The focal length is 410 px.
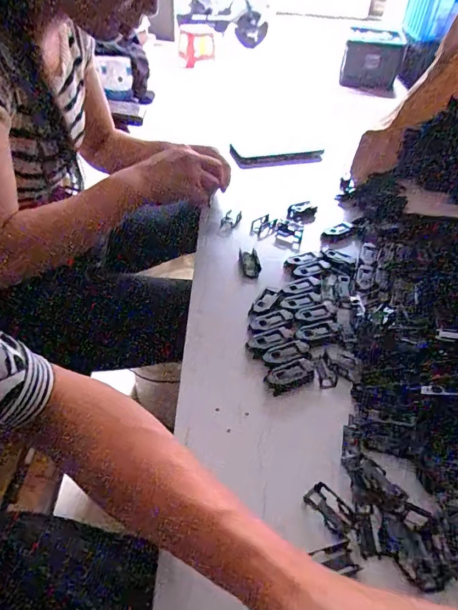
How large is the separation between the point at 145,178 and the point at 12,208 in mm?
170

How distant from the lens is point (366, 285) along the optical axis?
0.506 meters

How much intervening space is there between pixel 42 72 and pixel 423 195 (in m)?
0.597

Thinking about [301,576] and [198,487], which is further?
[198,487]

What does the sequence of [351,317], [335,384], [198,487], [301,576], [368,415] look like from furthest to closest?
[351,317] > [335,384] > [368,415] > [198,487] > [301,576]

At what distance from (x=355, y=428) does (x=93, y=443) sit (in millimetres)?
217

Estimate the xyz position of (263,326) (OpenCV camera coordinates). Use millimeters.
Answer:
(37, 23, 442)

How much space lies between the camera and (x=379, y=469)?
33.3cm

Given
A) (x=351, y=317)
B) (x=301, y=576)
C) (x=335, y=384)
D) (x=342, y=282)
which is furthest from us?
(x=342, y=282)

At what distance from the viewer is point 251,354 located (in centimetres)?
41.9

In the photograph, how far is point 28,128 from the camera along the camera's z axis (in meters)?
0.504

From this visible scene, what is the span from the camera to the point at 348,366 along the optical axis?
16.20 inches

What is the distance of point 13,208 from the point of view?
480 mm

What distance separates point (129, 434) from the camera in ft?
0.891

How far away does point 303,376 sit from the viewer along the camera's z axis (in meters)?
0.401

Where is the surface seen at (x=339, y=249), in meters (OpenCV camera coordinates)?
(0.151, -0.076, 0.569)

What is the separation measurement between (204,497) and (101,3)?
52.9 centimetres

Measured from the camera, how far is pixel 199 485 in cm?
24.9

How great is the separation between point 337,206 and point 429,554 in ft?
1.711

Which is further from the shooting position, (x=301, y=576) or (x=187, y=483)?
(x=187, y=483)

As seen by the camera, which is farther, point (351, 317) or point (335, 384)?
point (351, 317)

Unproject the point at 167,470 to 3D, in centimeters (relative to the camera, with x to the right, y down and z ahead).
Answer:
(-3.8, 10.2, 25.4)

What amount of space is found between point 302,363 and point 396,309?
13.7 centimetres
